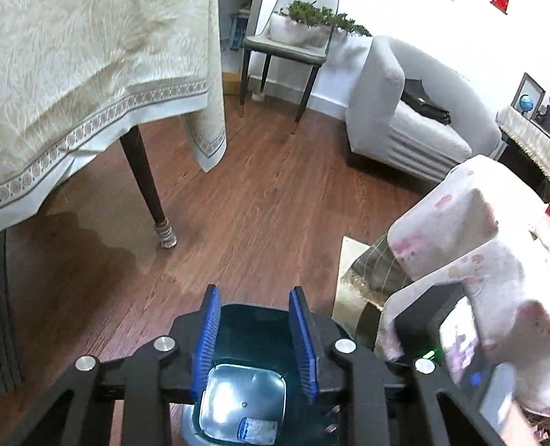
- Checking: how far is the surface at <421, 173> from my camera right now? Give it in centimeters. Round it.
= 115
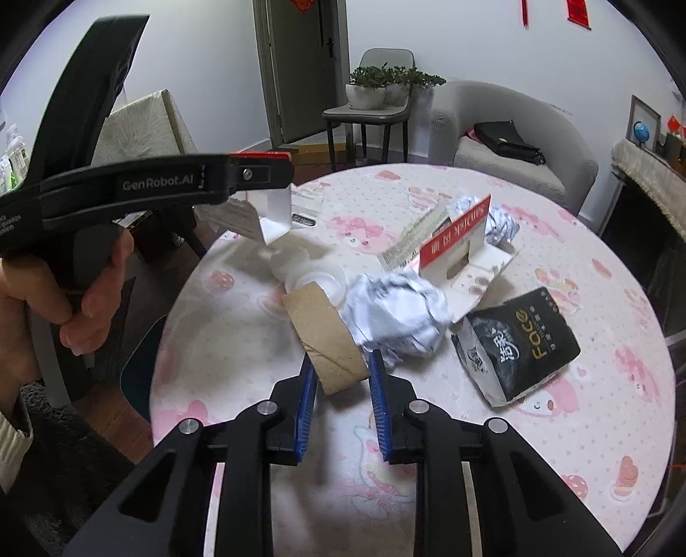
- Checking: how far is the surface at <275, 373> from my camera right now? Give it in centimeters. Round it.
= 14
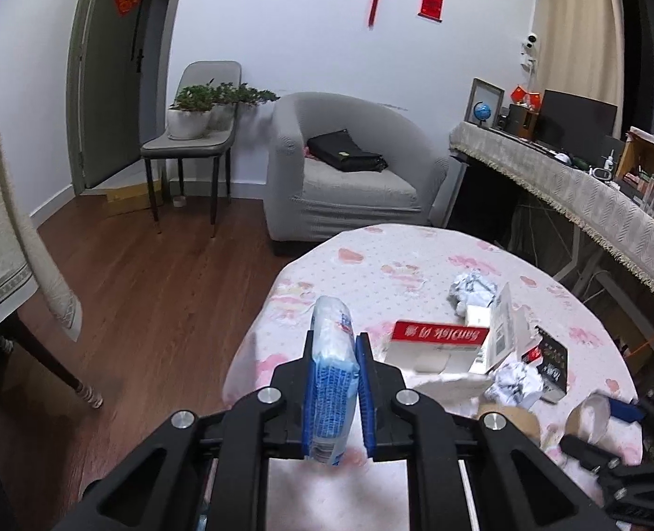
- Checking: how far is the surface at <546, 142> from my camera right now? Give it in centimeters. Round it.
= 122
